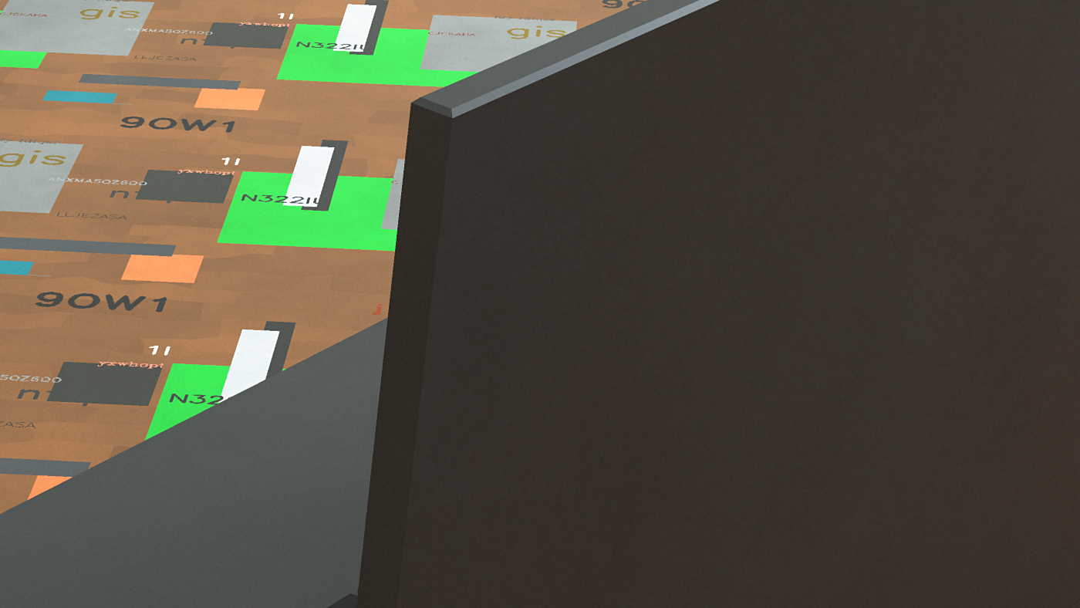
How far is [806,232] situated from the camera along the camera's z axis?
65.5 cm

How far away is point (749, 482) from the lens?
26.45 inches

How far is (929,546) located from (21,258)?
40.9cm

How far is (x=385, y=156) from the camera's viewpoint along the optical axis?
1.18 m

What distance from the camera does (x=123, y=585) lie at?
0.85 meters

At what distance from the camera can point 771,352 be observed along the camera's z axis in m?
0.66

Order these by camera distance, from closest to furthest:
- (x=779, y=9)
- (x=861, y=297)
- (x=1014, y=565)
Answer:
(x=779, y=9), (x=861, y=297), (x=1014, y=565)

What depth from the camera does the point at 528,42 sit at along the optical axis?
1.30 meters

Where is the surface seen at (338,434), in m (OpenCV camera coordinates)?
(-0.055, 0.036, 0.939)

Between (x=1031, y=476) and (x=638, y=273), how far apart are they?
23.3cm

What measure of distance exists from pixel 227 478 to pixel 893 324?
10.25 inches

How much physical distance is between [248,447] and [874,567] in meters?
0.24

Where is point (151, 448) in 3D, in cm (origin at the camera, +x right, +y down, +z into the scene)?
(-10.5, 3.9, 92.6)

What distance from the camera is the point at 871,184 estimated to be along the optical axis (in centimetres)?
67.2

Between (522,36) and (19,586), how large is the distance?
0.51 m

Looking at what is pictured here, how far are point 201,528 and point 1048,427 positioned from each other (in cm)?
22.3

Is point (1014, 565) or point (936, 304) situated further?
point (1014, 565)

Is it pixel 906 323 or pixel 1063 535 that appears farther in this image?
pixel 1063 535

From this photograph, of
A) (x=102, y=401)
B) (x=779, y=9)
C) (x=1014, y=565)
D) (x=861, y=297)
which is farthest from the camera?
(x=102, y=401)

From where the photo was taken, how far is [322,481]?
35.83 inches

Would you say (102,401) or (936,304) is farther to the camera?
(102,401)

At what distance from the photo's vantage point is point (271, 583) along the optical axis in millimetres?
854

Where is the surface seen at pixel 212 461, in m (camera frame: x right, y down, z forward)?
(-0.088, 0.042, 0.920)
